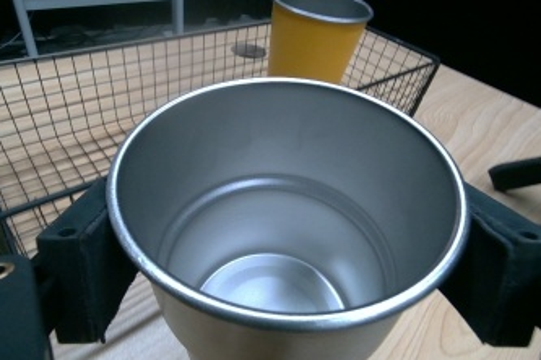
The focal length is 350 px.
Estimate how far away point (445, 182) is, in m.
0.074
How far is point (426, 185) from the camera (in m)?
0.081
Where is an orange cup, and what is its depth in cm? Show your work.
Location: (315, 44)
Opposite edges: (272, 28), (359, 38)
Size in pixels = sqrt((359 - 272)^2 + (38 - 28)^2) = 88 px
Real size: about 6.9 cm
Distance from the camera = focal length * real size / size in pixels = 350 * 6.9 / 88 = 27.4 cm
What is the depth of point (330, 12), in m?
0.322
